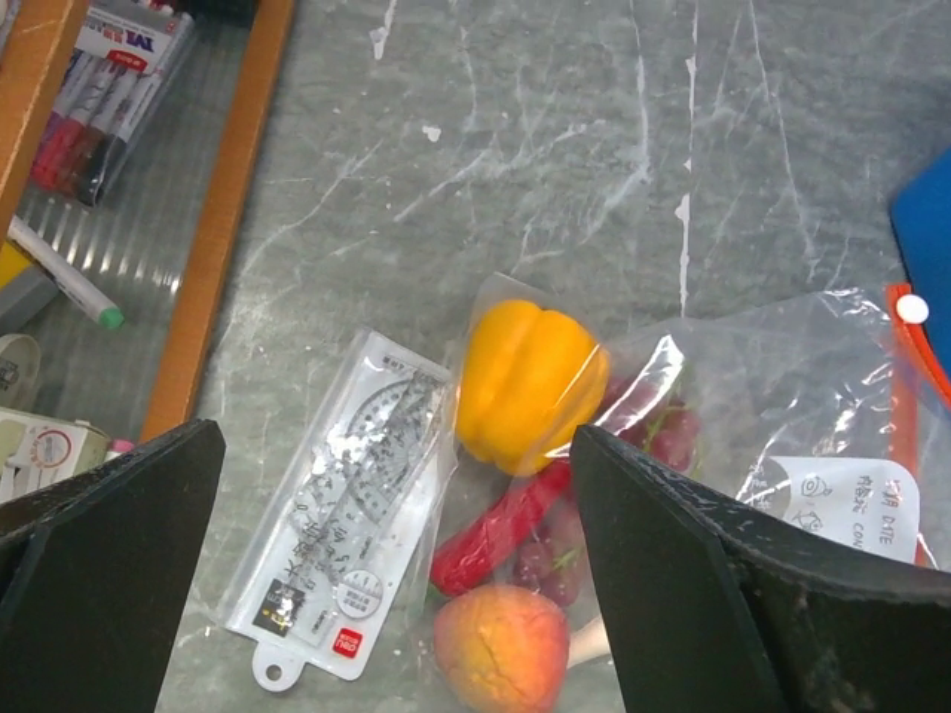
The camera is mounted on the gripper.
Prompt: In the real world, how wide is the yellow bell pepper at pixel x=538, y=363?
Response: ~69 millimeters.

Prompt: Tell me how far into the scene the white label at pixel x=853, y=493 sits, measured from the camera.
Response: ~278 millimeters.

Prompt: What's the distance to the yellow bell pepper at pixel x=538, y=363 from the camera position?
Response: ~313 millimeters.

